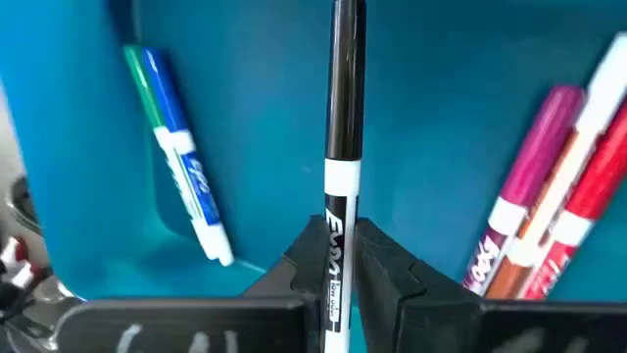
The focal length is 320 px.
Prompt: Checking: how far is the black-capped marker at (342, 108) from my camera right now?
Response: 9.1 centimeters or so.

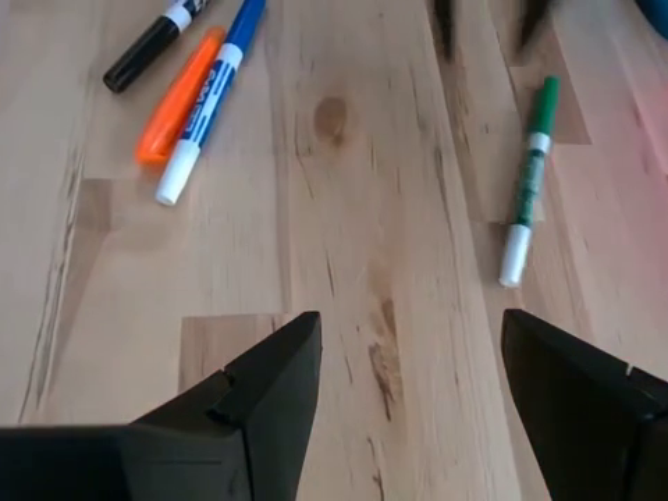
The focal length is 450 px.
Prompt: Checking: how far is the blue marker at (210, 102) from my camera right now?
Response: 21.7 centimeters or so.

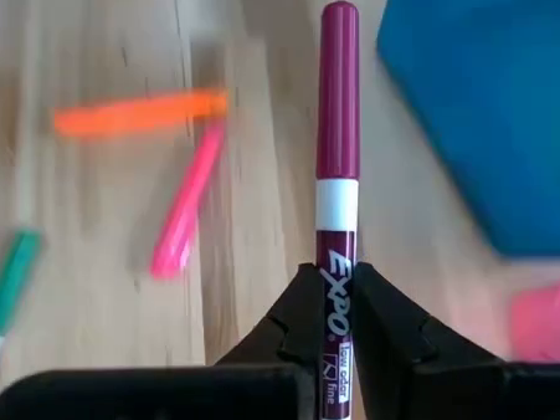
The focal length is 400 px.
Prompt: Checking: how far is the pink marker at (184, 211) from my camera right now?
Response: 20.4 centimeters or so.

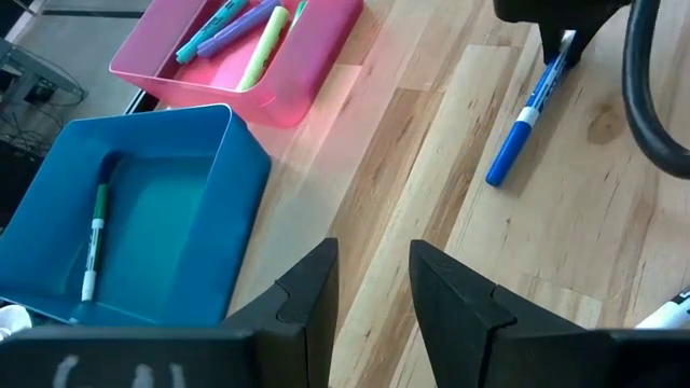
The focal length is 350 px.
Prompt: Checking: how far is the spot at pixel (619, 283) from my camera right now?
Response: 18.5 centimeters or so.

